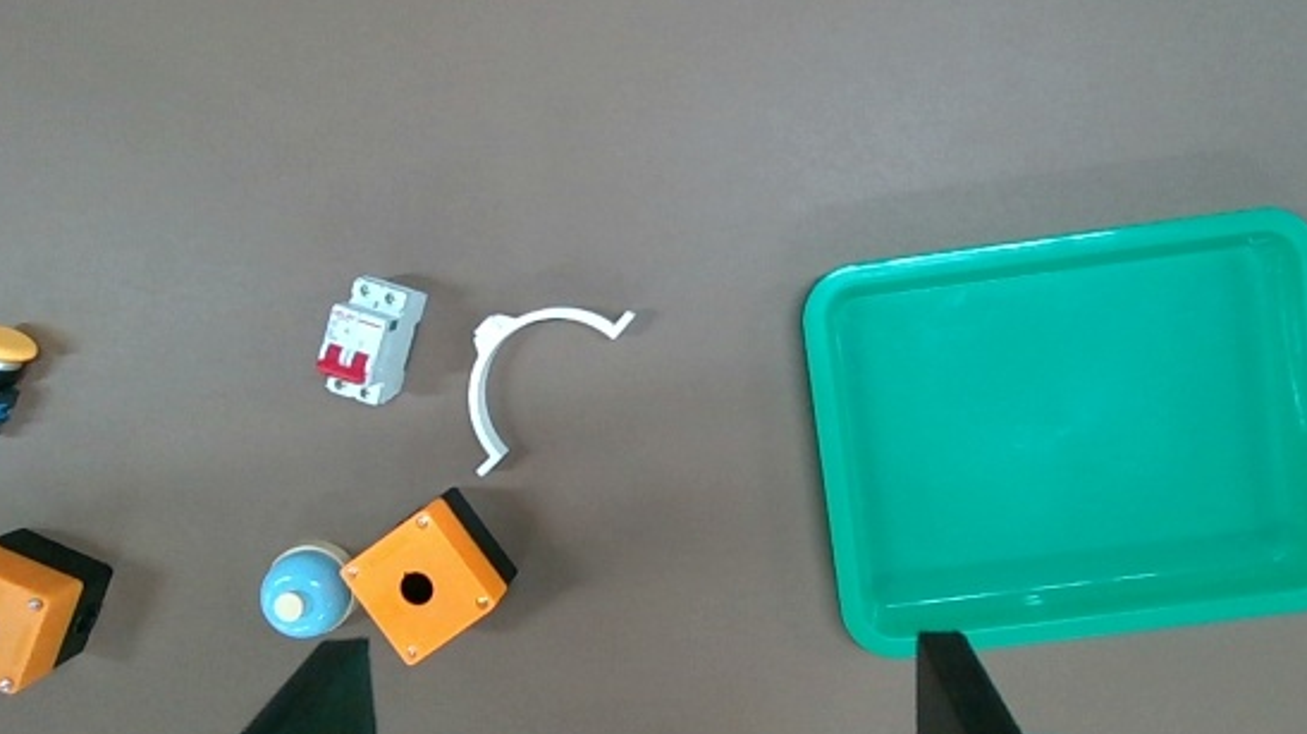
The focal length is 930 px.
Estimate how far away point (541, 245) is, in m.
0.634
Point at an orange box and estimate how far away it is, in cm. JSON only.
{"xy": [438, 575], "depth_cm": 58.7}
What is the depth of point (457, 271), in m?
0.638
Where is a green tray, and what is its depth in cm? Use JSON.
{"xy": [1078, 431], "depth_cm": 62.1}
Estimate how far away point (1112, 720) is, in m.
0.636
